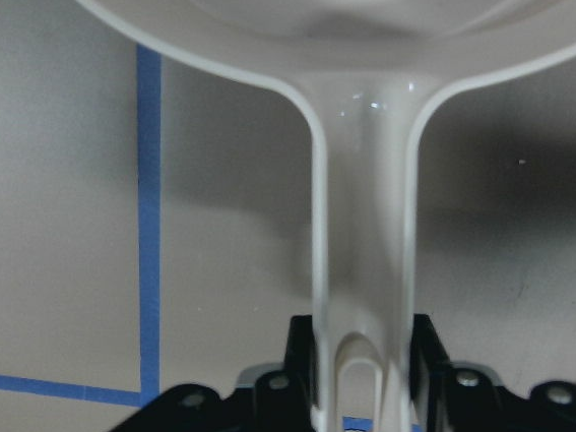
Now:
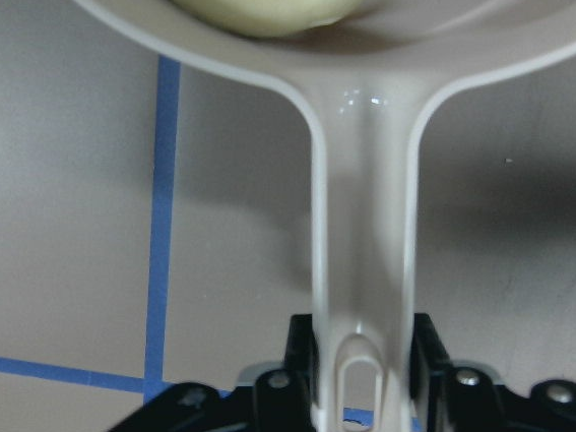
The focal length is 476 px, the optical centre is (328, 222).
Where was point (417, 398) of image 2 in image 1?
on the gripper
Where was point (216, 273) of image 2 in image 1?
[211, 286]
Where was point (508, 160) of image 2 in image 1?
[521, 161]
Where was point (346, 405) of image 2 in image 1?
[351, 417]
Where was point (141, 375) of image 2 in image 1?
[138, 389]
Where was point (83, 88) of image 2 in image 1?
[58, 94]
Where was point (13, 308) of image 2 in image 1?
[1, 324]
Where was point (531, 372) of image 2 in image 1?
[544, 379]
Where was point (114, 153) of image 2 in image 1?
[95, 163]
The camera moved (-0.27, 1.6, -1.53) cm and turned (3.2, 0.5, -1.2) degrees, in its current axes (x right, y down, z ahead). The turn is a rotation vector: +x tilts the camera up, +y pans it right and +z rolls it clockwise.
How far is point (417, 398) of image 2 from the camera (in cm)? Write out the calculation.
In image 1: it moves with the camera, so can't triangulate
Depth by eye ≈ 14.5 cm
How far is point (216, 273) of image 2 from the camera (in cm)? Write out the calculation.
In image 1: (211, 286)
Lens distortion: small
Without the rotation = (211, 286) rotated by (-3.2, -0.5, 1.2) degrees = (204, 311)
Disparity in y = 311 - 273 = 38 px
Pixels from centre = 311 - 222 = 89 px
Depth = (focal length * move down - pixels from centre * move ahead) / disparity = (476 * 1.6 - 89 * (-1.53)) / 38 = (761.6 - (-136.17)) / 38 = 897.77 / 38 = 23.6 cm
